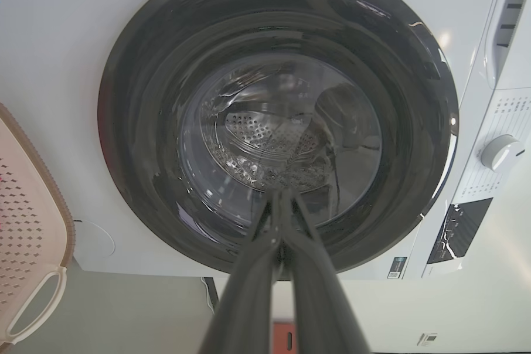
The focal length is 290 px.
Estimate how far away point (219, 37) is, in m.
0.35
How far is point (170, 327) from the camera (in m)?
1.13
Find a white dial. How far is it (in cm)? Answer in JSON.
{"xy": [501, 151], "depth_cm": 43.3}
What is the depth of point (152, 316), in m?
1.01
